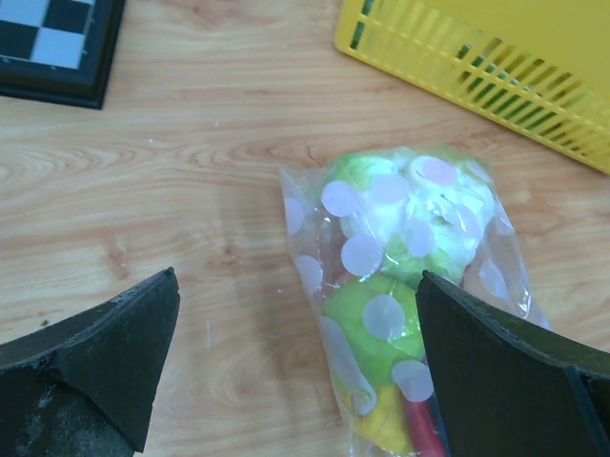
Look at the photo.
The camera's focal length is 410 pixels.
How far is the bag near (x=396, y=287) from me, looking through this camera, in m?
About 0.258 m from the camera.

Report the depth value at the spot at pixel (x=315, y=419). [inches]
About 13.4 in from the camera.

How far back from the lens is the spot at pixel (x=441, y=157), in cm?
That's 30.3 cm.

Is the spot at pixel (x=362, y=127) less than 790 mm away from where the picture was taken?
yes

